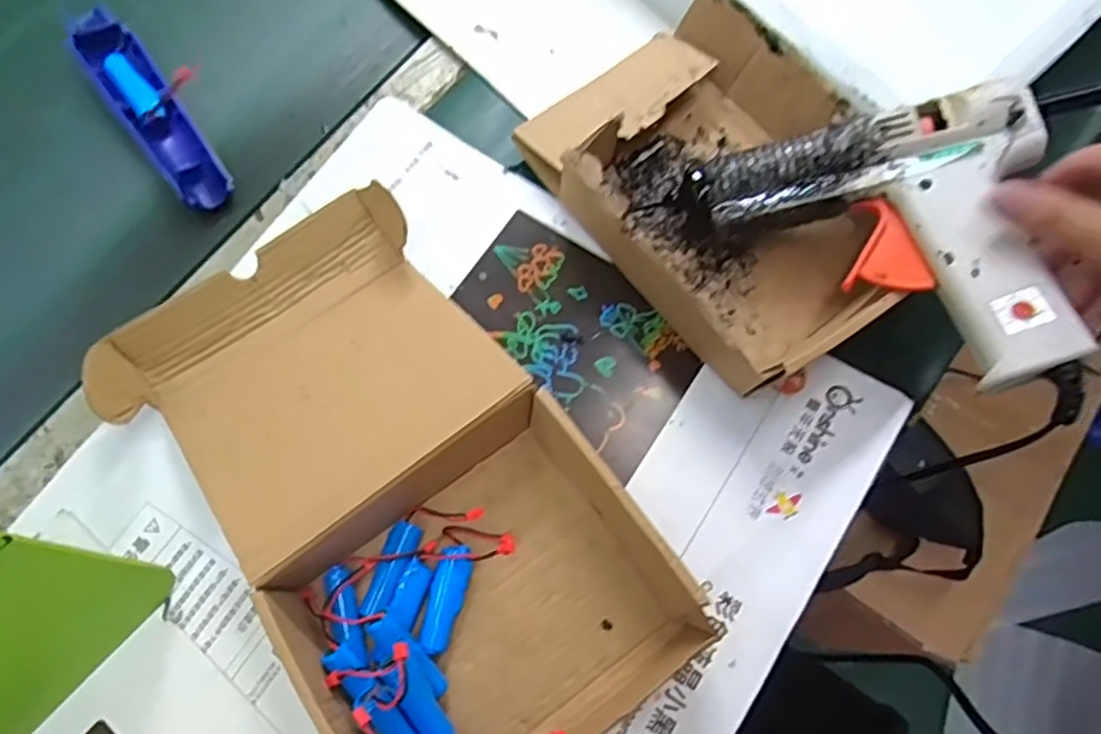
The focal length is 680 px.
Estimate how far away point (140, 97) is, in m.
0.418
